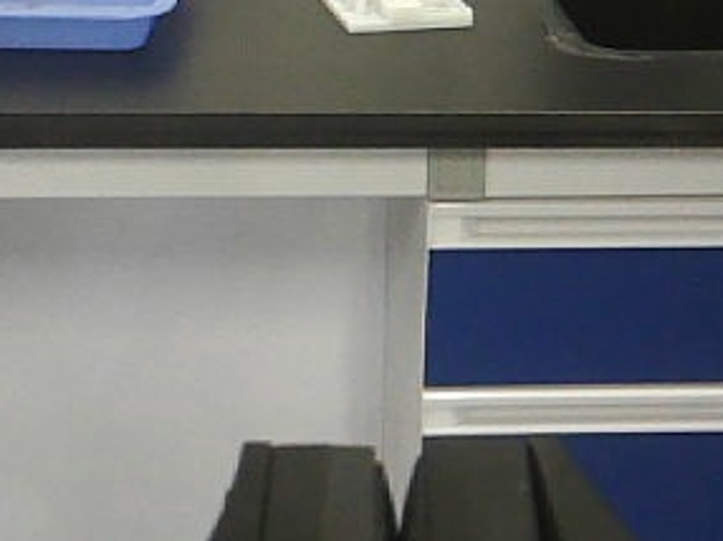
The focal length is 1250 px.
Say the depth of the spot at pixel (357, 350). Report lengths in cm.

127.4

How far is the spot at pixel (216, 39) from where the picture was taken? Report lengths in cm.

90.8

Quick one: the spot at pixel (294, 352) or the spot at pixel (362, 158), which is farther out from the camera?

spot at pixel (294, 352)

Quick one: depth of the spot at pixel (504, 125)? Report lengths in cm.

77.5

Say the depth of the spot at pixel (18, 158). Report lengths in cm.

78.0

